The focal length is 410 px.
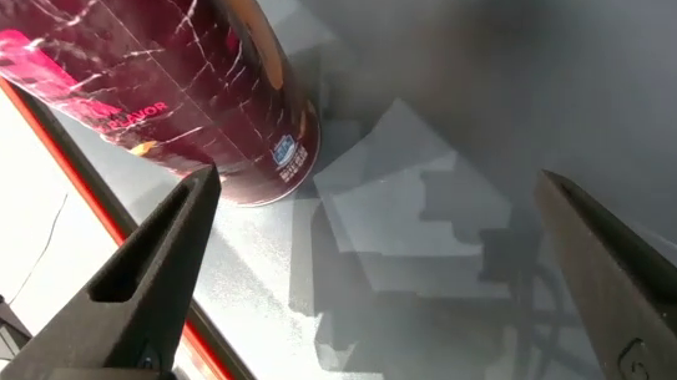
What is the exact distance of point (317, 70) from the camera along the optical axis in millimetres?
229

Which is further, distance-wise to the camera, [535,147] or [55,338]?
[535,147]

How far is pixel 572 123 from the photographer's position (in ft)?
0.694

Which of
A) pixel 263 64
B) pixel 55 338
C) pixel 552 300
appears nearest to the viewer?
pixel 55 338

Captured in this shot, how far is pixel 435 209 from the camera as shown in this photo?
20.4 centimetres

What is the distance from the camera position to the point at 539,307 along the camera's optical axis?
189 millimetres

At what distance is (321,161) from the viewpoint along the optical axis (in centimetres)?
21.5

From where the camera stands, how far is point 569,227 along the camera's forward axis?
0.102 m

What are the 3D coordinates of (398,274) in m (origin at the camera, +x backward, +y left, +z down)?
(-0.196, -0.029, 0.041)

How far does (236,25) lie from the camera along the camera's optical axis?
10.3cm

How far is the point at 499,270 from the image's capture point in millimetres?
195

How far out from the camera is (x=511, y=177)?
0.206 m

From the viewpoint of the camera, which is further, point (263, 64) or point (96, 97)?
point (263, 64)

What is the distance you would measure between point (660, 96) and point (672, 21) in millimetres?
48

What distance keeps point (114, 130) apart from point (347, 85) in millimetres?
145

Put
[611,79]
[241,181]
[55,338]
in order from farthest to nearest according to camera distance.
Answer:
[611,79], [241,181], [55,338]

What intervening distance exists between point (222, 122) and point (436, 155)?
0.127m

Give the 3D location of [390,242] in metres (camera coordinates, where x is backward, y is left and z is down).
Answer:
(-0.201, -0.026, 0.026)

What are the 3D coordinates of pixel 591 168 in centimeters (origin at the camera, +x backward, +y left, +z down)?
(-20.5, -13.0, -1.1)

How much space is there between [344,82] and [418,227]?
0.090 metres

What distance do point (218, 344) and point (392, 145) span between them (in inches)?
5.15
